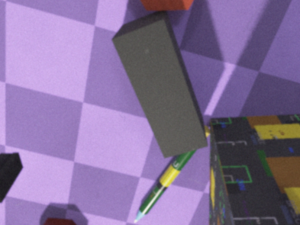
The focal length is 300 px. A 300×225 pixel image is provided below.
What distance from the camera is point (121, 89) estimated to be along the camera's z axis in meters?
0.171

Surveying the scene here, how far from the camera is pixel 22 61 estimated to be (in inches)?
6.61

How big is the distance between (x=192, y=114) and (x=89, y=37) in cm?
6.8

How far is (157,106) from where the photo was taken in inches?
5.51

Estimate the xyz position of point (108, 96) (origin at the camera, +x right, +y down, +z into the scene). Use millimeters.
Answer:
(-24, -9, 174)

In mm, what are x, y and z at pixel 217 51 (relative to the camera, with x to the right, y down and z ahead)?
(36, -32, 158)

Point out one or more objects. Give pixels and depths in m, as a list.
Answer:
- block [161, 83]: 0.134 m
- pen [165, 181]: 0.191 m

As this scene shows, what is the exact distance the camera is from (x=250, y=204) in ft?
0.364

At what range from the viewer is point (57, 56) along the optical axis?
0.165m

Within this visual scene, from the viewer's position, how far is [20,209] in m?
0.222

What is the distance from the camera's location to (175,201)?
20.8cm

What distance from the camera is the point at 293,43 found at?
0.502 ft
